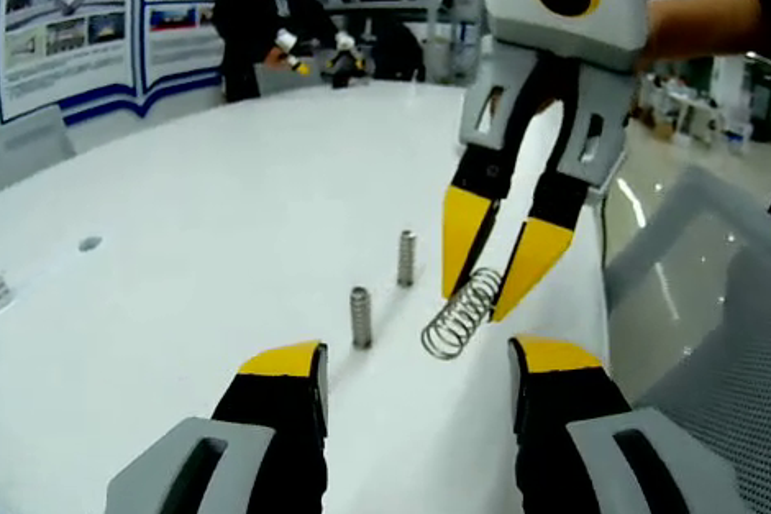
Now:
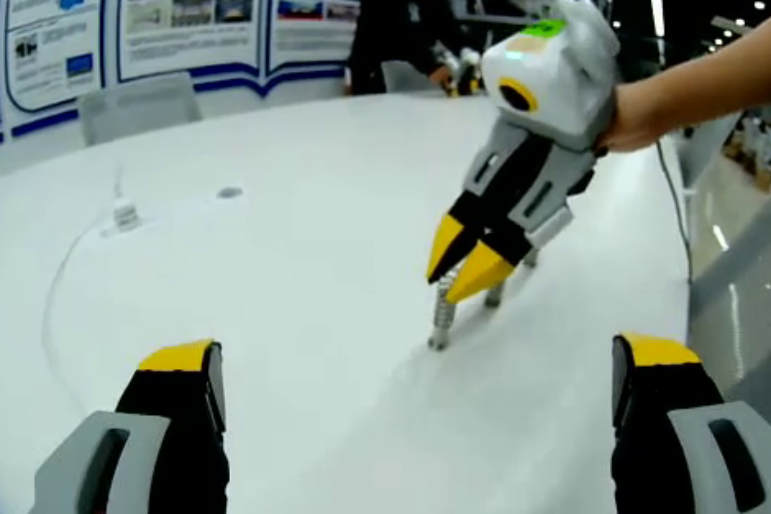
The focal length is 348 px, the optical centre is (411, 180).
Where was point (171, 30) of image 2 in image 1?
[47, 58]
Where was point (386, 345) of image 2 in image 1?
hidden
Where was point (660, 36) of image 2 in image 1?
hidden
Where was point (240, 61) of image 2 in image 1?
[116, 82]
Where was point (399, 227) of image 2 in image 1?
[257, 260]
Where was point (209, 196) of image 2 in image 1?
[72, 250]
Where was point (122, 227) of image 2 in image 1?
out of view
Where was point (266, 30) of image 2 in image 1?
[140, 45]
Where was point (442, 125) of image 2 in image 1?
[313, 125]
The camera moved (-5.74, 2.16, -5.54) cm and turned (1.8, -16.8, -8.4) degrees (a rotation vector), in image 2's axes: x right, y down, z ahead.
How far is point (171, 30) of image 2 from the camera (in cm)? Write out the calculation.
Same point in image 1: (47, 58)
Lens distortion: too large to triangulate
Depth by eye ≈ 152.9 cm
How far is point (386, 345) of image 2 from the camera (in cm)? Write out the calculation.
Same point in image 1: hidden, so can't triangulate
Depth by eye ≈ 25.6 cm
